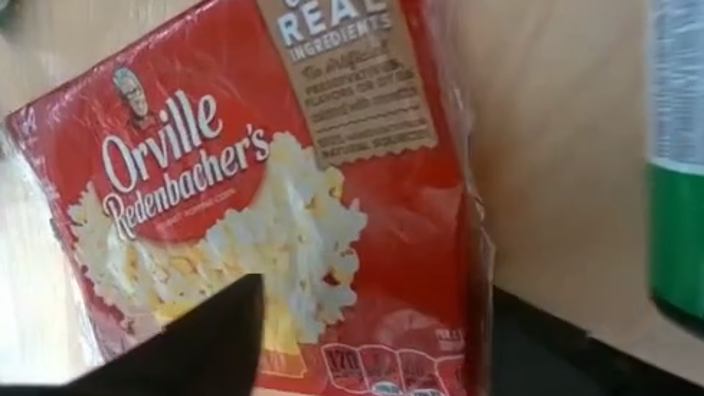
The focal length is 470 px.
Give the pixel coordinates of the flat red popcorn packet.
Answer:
[268, 198]

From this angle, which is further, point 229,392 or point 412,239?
point 412,239

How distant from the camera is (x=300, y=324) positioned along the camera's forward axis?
0.119m

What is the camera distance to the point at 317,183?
0.106 metres

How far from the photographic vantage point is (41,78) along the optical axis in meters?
0.145

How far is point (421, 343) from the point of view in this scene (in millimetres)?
103

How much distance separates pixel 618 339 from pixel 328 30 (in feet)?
0.261

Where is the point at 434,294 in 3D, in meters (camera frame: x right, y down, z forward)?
(0.017, 0.021, 0.100)

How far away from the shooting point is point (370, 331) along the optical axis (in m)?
0.109

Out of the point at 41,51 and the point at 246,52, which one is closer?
the point at 246,52

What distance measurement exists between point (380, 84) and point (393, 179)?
0.064 ft

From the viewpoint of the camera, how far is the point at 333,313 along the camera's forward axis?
0.113 m

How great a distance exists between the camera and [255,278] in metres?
0.100

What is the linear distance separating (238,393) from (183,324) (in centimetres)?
1.7

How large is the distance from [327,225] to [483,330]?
4.0 centimetres

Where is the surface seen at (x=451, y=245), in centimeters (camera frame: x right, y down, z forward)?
(2.0, 1.0, 9.6)

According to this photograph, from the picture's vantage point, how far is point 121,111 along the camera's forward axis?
5.03 inches
